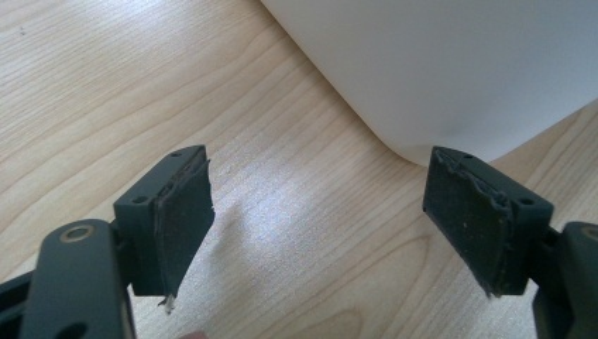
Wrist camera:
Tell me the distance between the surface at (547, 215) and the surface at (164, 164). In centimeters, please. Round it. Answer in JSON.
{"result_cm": 10}
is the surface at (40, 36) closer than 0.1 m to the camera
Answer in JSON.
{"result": false}
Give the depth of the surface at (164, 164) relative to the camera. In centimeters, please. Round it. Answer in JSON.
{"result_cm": 9}
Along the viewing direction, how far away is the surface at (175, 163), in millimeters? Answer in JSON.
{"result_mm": 88}
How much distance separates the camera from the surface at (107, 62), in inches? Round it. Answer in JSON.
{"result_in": 6}
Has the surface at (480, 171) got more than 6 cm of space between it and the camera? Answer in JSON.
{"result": true}
